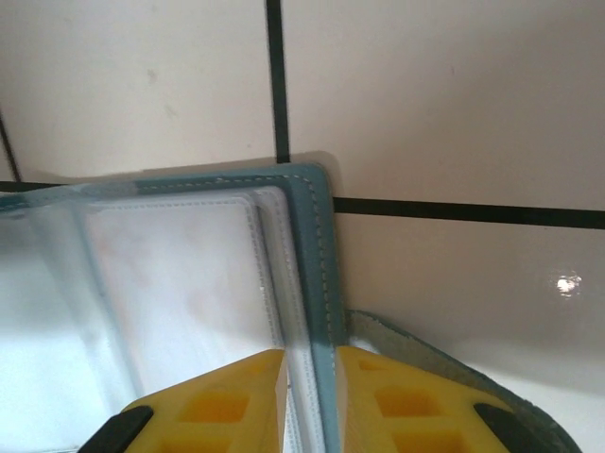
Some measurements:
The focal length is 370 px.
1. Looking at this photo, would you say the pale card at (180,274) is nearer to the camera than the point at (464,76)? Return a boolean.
False
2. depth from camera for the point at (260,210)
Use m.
0.094 m.
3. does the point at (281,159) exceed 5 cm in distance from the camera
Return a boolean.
True
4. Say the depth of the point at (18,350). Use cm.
14.3 cm.
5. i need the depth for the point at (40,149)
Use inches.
4.7 in.
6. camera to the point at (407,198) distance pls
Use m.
0.086 m.
